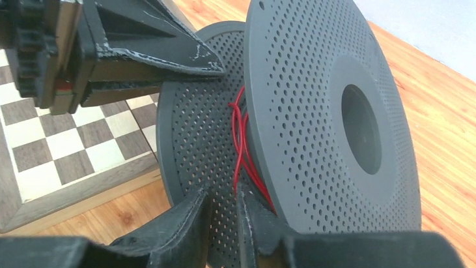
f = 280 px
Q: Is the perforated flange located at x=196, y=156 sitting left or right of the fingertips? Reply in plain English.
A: Left, no doubt.
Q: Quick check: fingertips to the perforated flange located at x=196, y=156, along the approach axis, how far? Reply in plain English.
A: The perforated flange located at x=196, y=156: 0.013 meters.
